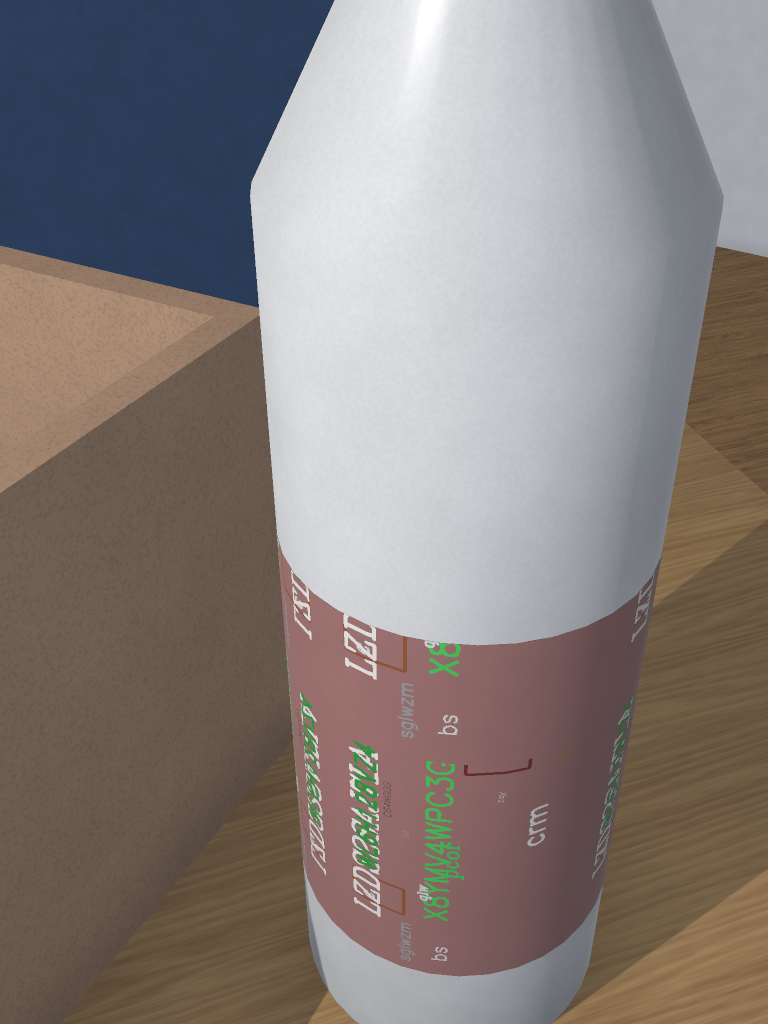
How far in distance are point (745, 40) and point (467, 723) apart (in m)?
3.02

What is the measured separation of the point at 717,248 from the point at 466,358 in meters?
3.16

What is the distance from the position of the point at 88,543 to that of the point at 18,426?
127 mm

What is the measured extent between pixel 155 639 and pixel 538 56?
0.19 m

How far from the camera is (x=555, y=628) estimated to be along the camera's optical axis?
0.22 m

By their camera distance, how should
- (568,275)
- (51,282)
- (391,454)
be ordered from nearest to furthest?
(568,275) → (391,454) → (51,282)

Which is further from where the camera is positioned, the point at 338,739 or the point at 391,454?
the point at 338,739

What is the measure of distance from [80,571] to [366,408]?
0.11 m

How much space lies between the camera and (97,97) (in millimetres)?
2077

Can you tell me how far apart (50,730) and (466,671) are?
0.376 ft

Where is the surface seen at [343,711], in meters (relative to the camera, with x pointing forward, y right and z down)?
(0.242, -0.009, 0.044)

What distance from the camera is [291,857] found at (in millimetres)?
361

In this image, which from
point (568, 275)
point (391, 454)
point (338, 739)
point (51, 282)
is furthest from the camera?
point (51, 282)

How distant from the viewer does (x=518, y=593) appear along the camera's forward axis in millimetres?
209

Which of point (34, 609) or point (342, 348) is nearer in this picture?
point (342, 348)

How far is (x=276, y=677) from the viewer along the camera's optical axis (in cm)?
37.7

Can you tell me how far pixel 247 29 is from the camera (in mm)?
2102

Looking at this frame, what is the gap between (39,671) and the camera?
262 mm

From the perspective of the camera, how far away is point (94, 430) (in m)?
0.26

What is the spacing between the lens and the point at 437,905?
26.6 cm

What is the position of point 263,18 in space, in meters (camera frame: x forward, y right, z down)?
(2.101, -0.231, -0.947)

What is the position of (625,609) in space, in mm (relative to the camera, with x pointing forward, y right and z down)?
(227, 50, 20)
